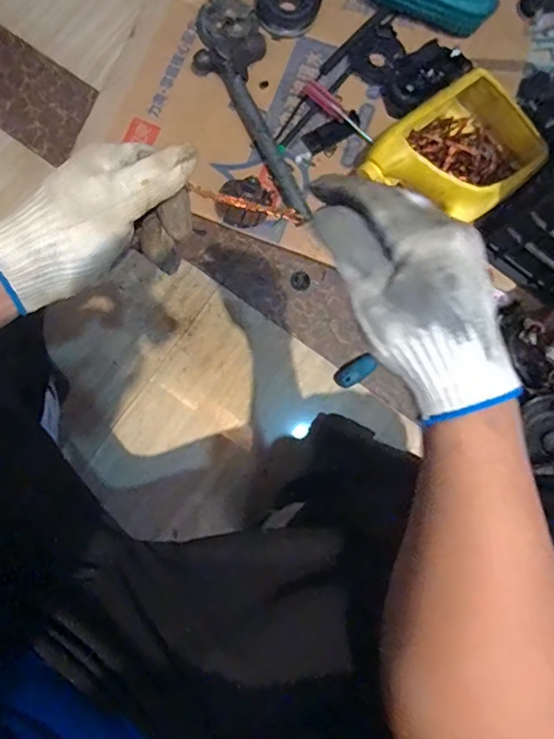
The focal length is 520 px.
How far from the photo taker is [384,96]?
84.4cm

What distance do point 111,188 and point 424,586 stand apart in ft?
0.920

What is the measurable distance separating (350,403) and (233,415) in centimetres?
17.4

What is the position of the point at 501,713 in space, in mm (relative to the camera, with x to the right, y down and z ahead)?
(103, 163, 292)

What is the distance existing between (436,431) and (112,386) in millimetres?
564

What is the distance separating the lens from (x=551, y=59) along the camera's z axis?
916 mm

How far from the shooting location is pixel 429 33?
2.832 ft

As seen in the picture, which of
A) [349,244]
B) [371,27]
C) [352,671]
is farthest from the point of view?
[371,27]

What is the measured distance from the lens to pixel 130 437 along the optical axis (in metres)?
0.758

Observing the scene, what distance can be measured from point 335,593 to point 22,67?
2.939ft

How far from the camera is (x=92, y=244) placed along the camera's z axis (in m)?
0.278

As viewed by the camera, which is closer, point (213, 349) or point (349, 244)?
point (349, 244)

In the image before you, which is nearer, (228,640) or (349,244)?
(349,244)

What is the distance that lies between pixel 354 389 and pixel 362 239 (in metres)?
0.533

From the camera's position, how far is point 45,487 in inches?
17.72

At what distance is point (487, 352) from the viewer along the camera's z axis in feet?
0.967

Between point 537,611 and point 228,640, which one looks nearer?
point 537,611

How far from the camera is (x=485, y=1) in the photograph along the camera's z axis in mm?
844

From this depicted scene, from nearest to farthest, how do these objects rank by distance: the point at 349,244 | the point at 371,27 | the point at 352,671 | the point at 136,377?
the point at 349,244 → the point at 352,671 → the point at 136,377 → the point at 371,27

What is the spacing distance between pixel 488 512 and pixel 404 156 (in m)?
0.596

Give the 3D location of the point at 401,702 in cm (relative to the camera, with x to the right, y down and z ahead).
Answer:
(6.4, 17.9, 32.2)

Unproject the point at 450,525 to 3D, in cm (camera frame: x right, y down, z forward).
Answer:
(8.9, 8.1, 30.8)

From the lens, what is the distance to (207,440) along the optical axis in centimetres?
78.0
